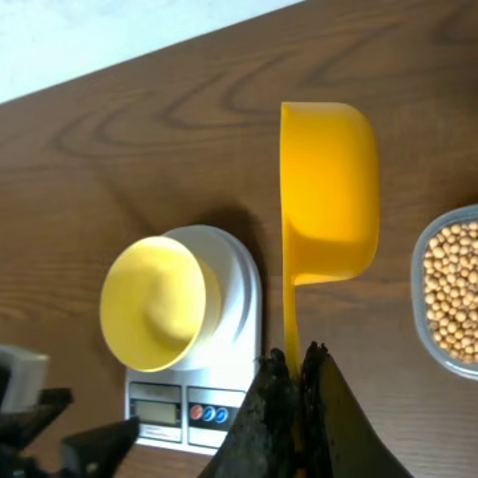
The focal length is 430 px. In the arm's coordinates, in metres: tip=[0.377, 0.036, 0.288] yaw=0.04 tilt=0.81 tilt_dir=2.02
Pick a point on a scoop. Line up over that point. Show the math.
Scoop: at (329, 158)
Spot straight below the gripper: (426, 377)
Error right in the picture ≈ 0.011 m (as if seen from straight overhead; perspective puts the point's pixel left of the landing spot)
Error up in the picture ≈ 0.057 m
Picture right, in the arm's axes = (cos(yaw), sin(yaw)) = (cos(0.04), sin(0.04)) = (0.999, 0.040)
Picture up, in the arm's axes = (-sin(yaw), cos(yaw)) = (-0.040, 0.999)
Move = error right × picture right + error up × picture up = 0.011 × (0.999, 0.040) + 0.057 × (-0.040, 0.999) = (0.009, 0.057) m
Target = tip + move = (0.377, 0.036) + (0.009, 0.057) = (0.386, 0.093) m
Length of the move = √(0.009² + 0.057²) = 0.058 m
Lined up before the move (within 0.02 m)? 0.058 ≥ 0.02, so no
